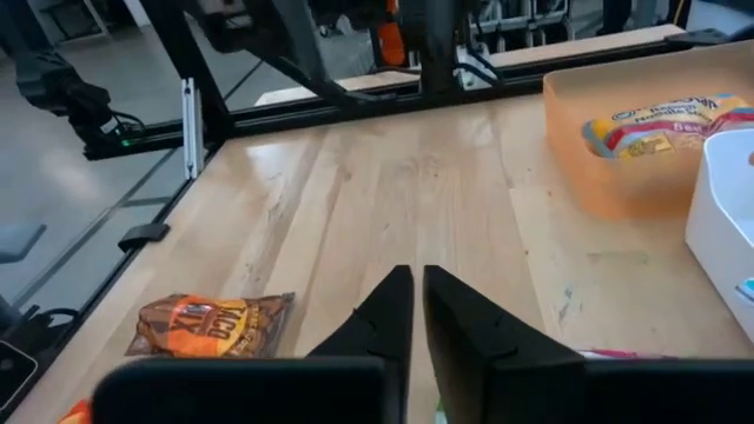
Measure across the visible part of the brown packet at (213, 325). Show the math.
Real size ≈ 12.1 cm
Edges: (136, 325), (283, 325)
Size in pixels = 283 - 136 = 147 px
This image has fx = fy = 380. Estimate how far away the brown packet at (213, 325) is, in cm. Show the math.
Depth = focal length * real size / size in pixels = 380 * 12.1 / 147 = 31.3 cm
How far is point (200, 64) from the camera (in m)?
0.56
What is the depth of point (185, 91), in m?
0.57
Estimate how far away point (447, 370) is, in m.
0.08
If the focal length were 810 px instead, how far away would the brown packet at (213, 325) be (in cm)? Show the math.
Depth = focal length * real size / size in pixels = 810 * 12.1 / 147 = 66.7 cm
